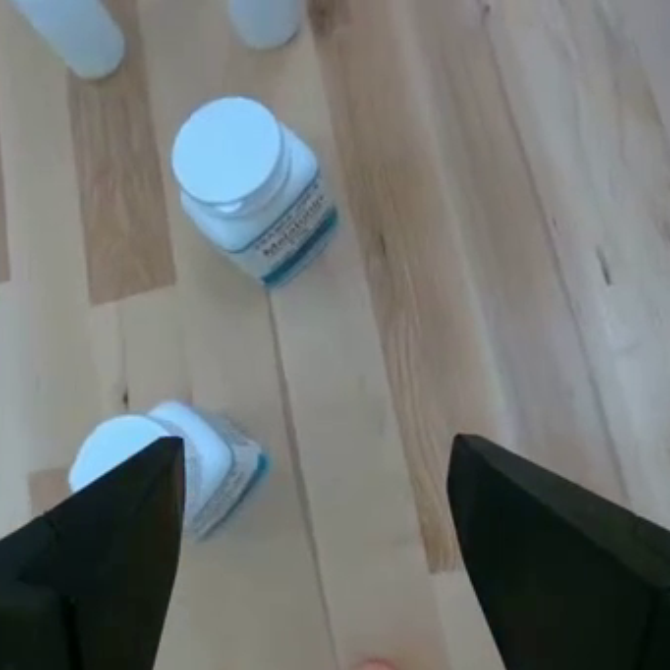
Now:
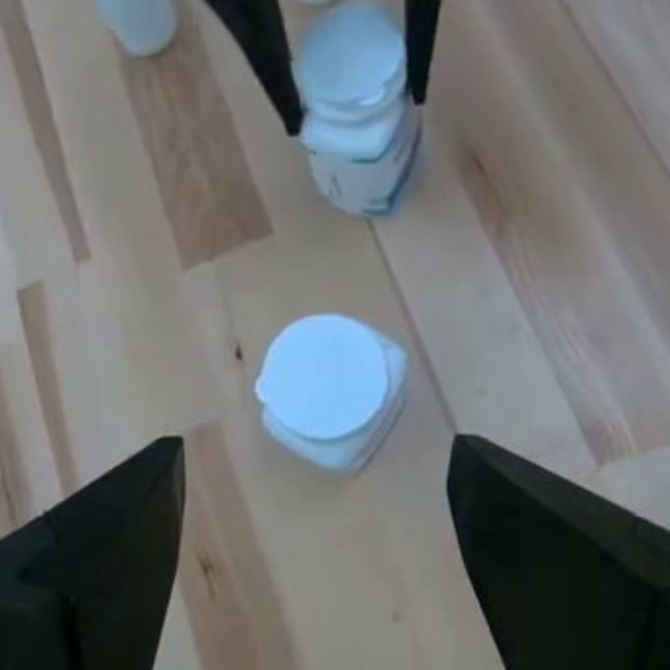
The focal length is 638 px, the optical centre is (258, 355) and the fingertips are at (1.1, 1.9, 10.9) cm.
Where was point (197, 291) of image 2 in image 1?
[98, 330]
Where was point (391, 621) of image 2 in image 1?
out of view
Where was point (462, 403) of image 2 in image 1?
[316, 488]
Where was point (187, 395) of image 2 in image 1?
[74, 430]
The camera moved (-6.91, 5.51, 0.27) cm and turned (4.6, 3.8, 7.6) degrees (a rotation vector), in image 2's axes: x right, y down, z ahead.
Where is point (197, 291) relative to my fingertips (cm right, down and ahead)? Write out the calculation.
Same point in image 1: (98, 330)
Lens distortion: small
With the camera's turn undone = (98, 330) rotated by (-4.6, -3.8, -7.6) degrees = (54, 406)
Shift in x = 54 - 197 = -143 px
Pixels from centre = 54 - 258 = -204 px
Depth = (focal length × move right - pixels from centre × move ahead) / shift = (638 × (-6.91) - (-204) × 0.27) / (-143) = (-4408.58 - (-55.08)) / (-143) = -4353.5 / (-143) = 30.4 cm
Right of the camera = (x - centre x) × depth / focal length = (197 - 258) × 30.4 / 638 = -2.9 cm
Down from the camera = (y - centre y) × depth / focal length = (291 - 355) × 30.4 / 638 = -3.0 cm
Offset = (right, down, depth) - fingertips = (-2.9, -3.0, 30.4) - (1.1, 1.9, 10.9) = (-4.0, -4.9, 19.5) cm
Between the fingers? no
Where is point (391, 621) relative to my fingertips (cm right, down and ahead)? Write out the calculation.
Same point in image 1: out of view, so can't triangulate
Depth by eye ≈ 25.4 cm
Right of the camera = (x - centre x) × depth / focal length = (391 - 258) × 25.4 / 638 = 5.3 cm
Down from the camera = (y - centre y) × depth / focal length = (621 - 355) × 25.4 / 638 = 10.6 cm
Offset = (right, down, depth) - fingertips = (5.3, 10.6, 25.4) - (1.1, 1.9, 10.9) = (4.2, 8.7, 14.5) cm
Between the fingers? no
